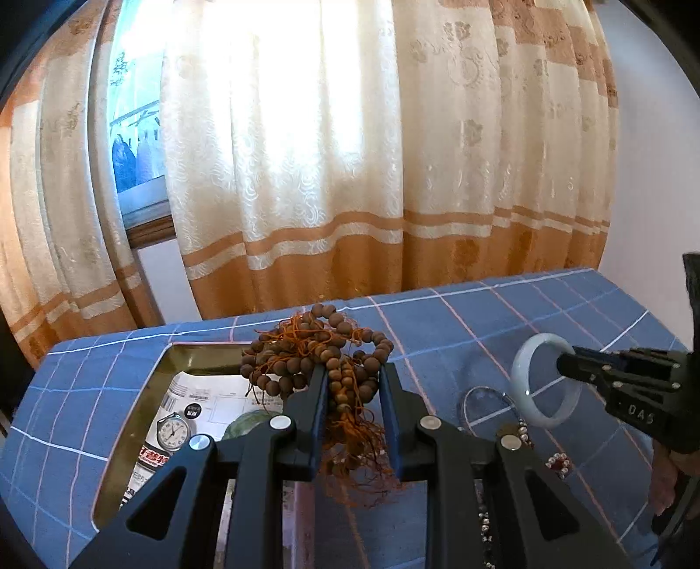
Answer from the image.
Give the depth of the curtain at (285, 131) relative to the camera. Measure in inches.
18.5 in
which is deeper the spot at pixel (266, 210) or the spot at pixel (311, 448)
the spot at pixel (266, 210)
Let me check the distance from the curtain at (285, 131) to the spot at pixel (266, 210). Measure in inches.
7.0 in
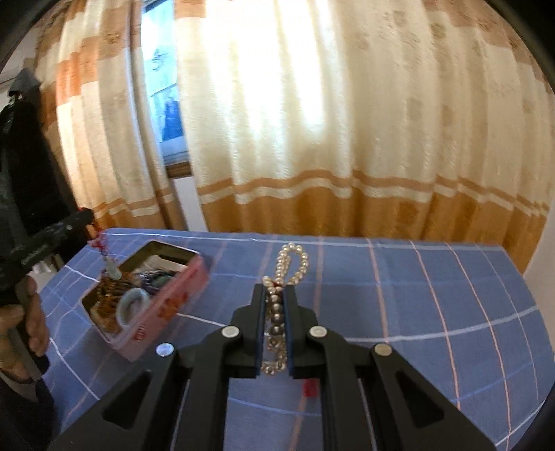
Give the depth of the blue checked cloth at (433, 295) relative to the camera. Measure in inches.
9.3 in
which is deeper the spot at pixel (285, 390) or the spot at pixel (339, 68)
the spot at pixel (339, 68)
Let me check the distance from the blue checked cloth at (433, 295) to the spot at pixel (127, 351). Measure in inches.
16.8 in
